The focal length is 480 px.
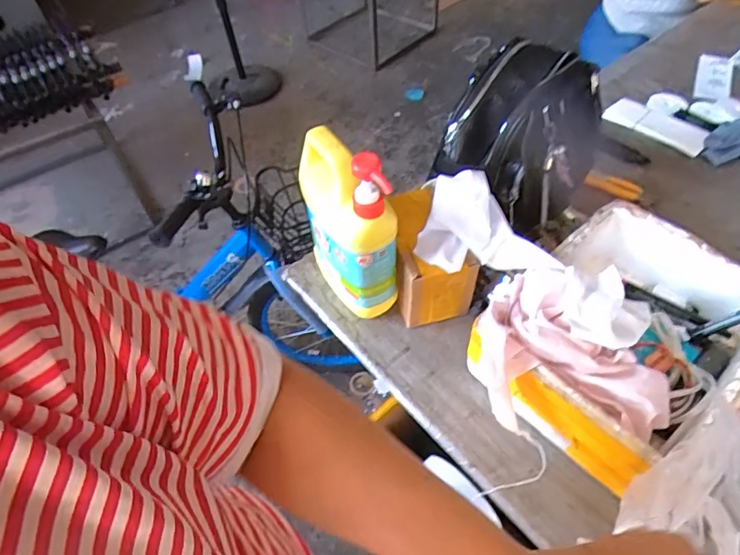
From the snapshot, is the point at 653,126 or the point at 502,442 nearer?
the point at 502,442

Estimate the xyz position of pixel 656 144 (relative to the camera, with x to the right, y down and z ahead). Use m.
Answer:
(0.494, -0.229, 0.833)

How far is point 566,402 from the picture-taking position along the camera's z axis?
465 millimetres

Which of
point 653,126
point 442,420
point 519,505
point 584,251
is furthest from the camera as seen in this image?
point 653,126

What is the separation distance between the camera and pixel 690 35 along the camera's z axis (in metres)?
1.062

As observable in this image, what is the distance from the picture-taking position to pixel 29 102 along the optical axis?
1.417 m

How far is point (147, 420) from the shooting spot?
0.237m

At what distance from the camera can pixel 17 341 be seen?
0.607 feet

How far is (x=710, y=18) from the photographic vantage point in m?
1.109

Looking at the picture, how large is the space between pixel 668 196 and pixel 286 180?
28.05 inches

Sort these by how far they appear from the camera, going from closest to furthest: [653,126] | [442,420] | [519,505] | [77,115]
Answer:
[519,505] < [442,420] < [653,126] < [77,115]

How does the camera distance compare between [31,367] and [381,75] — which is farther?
[381,75]

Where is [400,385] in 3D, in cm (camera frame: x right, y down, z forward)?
(3.7, 13.2, 58.8)

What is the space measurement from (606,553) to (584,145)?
1.561 feet

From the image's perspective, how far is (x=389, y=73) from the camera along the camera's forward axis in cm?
227.6

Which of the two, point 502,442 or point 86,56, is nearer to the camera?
point 502,442

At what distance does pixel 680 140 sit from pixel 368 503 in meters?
0.844

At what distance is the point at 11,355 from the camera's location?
183 millimetres

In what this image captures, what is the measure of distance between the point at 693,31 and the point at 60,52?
1.740 meters

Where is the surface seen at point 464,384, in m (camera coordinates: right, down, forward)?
(0.115, 0.130, 0.583)

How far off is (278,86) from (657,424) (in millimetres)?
2042

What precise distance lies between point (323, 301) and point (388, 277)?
12.8 cm

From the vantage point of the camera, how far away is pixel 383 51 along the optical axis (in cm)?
222.7
